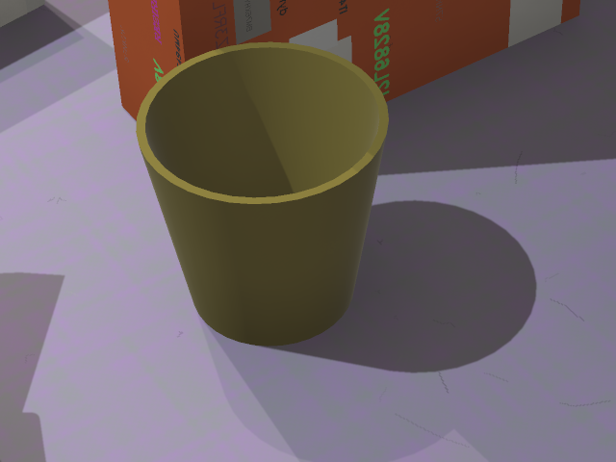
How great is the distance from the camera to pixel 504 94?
27.74 inches

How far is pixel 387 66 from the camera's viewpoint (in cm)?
69.1

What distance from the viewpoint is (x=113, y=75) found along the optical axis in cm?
72.2

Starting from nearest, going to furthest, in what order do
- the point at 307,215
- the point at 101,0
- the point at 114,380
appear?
the point at 307,215 → the point at 114,380 → the point at 101,0

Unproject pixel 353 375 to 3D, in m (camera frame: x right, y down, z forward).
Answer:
(0.015, 0.049, 0.599)

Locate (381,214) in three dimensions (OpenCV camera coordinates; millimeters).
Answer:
(27, -6, 656)

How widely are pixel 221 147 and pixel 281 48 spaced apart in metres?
0.04

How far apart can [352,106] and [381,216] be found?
0.220 ft

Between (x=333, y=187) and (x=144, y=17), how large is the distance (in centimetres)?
13.1

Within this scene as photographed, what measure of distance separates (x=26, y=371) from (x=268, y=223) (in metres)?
0.11

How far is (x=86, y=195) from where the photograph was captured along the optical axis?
66.9 cm

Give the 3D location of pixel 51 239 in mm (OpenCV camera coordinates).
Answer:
(-94, 3, 652)

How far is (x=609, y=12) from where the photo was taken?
74.2 centimetres

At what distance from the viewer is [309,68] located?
1.989ft

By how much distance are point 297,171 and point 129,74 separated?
3.63 inches

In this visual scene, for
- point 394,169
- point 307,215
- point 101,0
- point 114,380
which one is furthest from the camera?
point 101,0

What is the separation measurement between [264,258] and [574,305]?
11.8cm

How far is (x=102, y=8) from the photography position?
2.478ft

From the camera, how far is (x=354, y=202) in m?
0.57

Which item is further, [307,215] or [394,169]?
[394,169]

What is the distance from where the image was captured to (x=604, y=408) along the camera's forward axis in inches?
23.01

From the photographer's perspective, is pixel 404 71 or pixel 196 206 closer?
pixel 196 206
